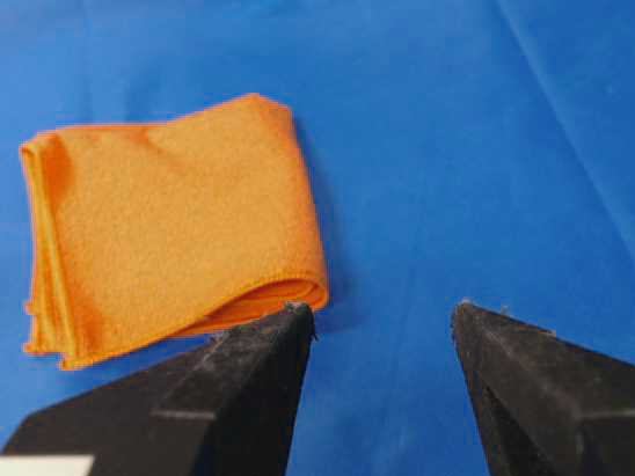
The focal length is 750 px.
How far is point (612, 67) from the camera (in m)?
0.483
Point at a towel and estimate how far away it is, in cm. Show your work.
Pixel: (176, 228)
Endpoints: (35, 254), (313, 203)
Span in pixels = sqrt((313 - 35)**2 + (254 - 203)**2) = 283 px
Real span ~ 14.4 cm
Depth = focal length * real span / span in pixels = 750 * 14.4 / 283 = 38.2 cm
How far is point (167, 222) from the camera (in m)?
0.396
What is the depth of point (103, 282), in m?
0.375
